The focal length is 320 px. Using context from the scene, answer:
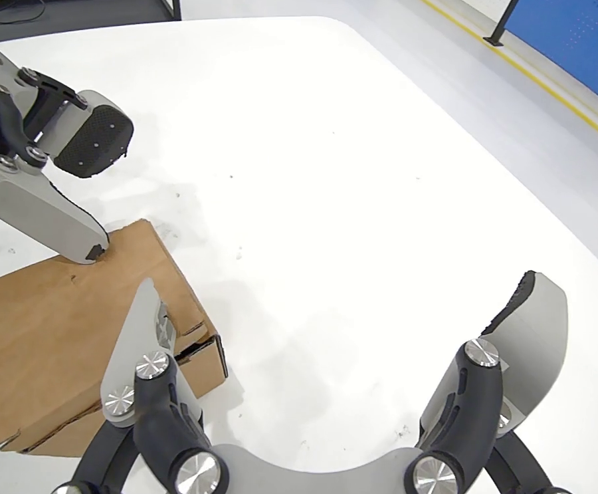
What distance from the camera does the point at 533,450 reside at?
20.7 cm

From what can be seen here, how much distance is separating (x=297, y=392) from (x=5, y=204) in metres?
0.185

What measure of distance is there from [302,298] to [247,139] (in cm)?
19.3

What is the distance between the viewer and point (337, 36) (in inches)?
20.63

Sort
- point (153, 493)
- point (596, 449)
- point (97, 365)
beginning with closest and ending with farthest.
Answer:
point (97, 365) < point (153, 493) < point (596, 449)

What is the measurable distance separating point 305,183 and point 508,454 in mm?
282

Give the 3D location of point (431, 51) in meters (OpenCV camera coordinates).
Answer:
(0.838, -1.282, 2.054)

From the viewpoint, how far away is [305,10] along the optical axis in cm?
208.0

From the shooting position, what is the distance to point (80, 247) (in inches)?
6.28

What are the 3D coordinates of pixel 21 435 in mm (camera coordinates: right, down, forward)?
(-106, 71, 119)

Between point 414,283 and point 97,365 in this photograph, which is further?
point 414,283

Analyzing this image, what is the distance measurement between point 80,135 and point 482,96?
217.2 cm

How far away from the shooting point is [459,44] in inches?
87.14

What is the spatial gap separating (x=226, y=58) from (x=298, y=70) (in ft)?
0.312

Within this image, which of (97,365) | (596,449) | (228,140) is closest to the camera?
(97,365)

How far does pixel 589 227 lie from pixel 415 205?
1.556 meters

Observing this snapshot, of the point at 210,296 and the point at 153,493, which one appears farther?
the point at 210,296

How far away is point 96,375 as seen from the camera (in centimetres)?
13.1

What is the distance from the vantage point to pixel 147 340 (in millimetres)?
99

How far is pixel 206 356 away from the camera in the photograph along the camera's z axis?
0.155 meters

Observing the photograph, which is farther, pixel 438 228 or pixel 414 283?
pixel 438 228

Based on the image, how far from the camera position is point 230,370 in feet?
0.718

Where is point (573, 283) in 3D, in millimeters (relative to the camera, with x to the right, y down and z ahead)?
(281, 38, 299)
